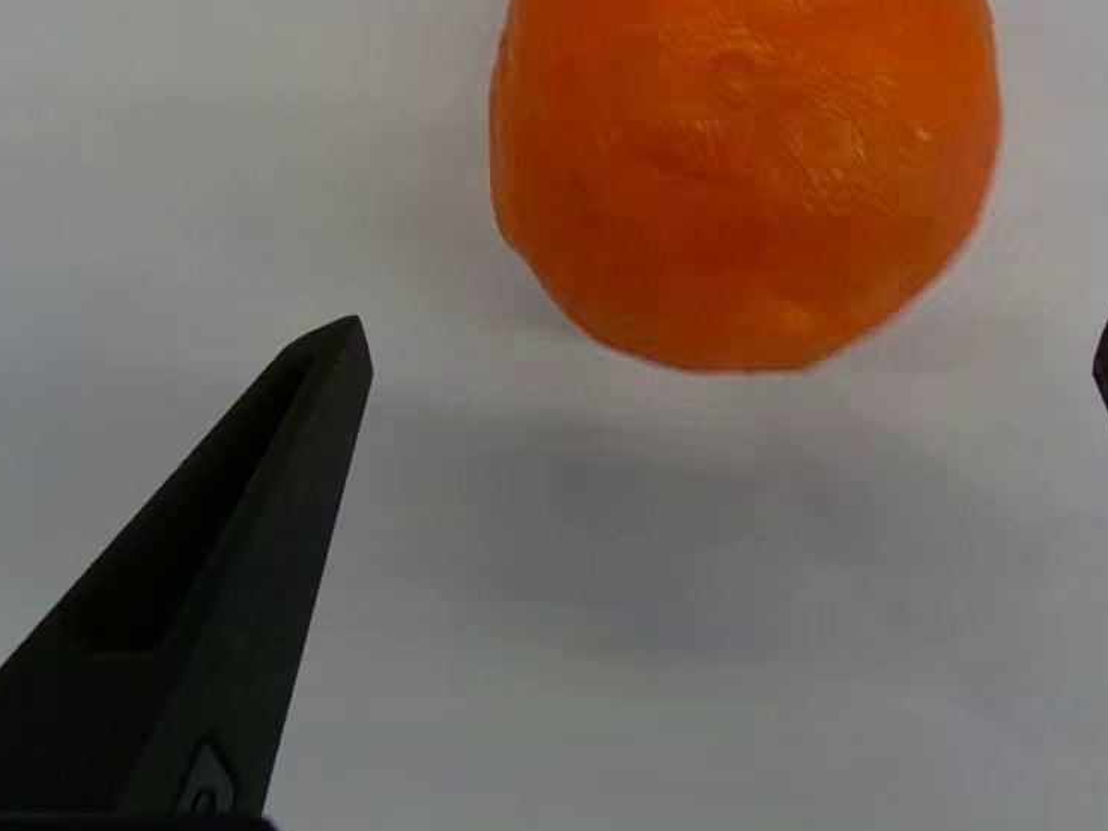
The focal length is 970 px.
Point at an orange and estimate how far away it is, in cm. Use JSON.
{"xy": [749, 81], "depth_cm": 11.4}
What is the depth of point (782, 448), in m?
0.198
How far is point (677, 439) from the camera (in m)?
0.198
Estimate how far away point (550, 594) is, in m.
0.203
